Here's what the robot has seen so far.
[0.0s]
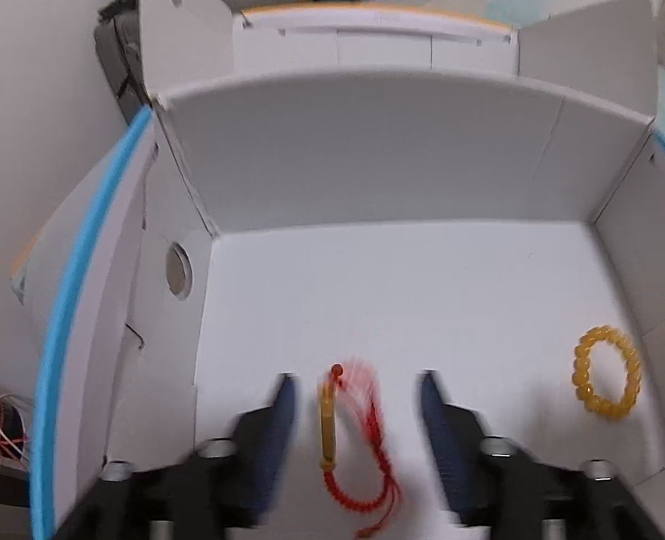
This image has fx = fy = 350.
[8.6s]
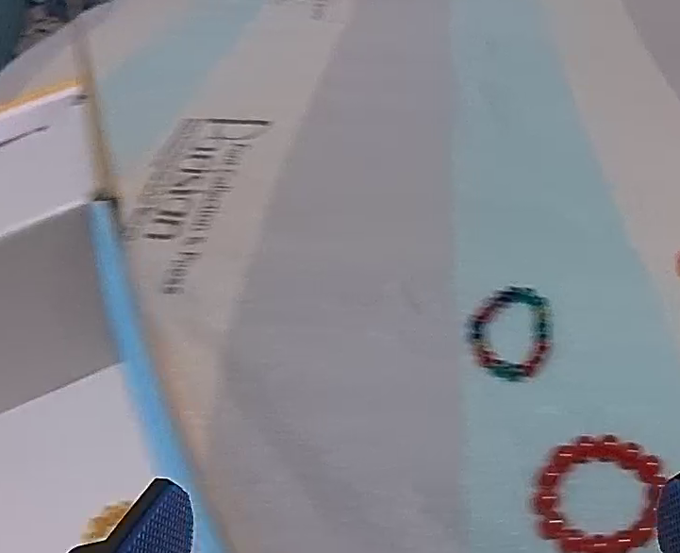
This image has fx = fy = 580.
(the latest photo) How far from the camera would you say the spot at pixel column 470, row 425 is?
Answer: 30.8 centimeters.
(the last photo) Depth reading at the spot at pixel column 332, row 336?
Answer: 36.2 centimeters.
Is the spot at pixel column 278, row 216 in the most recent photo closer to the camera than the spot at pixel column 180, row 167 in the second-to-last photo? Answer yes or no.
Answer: No.
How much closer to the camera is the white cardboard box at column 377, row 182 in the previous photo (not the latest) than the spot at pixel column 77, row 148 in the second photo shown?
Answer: 25.7 centimeters.
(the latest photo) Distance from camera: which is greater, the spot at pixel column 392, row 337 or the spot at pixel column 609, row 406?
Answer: The spot at pixel column 392, row 337.
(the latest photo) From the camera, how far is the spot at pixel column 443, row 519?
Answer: 27.0 centimeters.
